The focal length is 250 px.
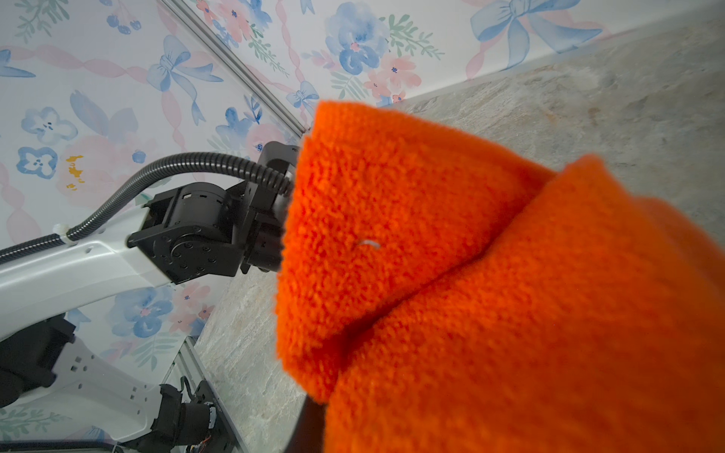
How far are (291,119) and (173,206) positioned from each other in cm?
76.2

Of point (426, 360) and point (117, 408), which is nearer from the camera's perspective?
point (426, 360)

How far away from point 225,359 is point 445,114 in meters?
0.70

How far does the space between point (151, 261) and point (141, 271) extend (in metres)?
0.02

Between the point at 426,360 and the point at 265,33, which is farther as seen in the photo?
the point at 265,33

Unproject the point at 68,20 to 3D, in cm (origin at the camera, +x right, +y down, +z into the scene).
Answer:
(-60.8, -42.1, 55.2)

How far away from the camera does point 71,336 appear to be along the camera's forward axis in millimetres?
323

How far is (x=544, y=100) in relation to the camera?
0.38 meters

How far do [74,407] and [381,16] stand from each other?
0.76 m

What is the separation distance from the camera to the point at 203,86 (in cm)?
73.7

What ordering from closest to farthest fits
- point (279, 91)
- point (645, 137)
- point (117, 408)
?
point (645, 137) → point (117, 408) → point (279, 91)

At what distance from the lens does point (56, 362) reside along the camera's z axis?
0.30 metres

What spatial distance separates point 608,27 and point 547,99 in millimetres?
113

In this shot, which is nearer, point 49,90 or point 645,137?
point 645,137

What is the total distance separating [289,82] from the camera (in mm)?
760

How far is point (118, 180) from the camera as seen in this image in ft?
2.05

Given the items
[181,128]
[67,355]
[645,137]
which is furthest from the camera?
[181,128]

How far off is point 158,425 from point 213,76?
0.80 meters

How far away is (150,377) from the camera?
706 mm

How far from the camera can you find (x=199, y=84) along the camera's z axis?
730 millimetres

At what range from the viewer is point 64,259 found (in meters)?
0.22

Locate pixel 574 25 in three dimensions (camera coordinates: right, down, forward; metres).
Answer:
(0.339, -0.278, 0.376)

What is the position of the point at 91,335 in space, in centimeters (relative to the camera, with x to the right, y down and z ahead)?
(-62.0, 24.7, 61.6)
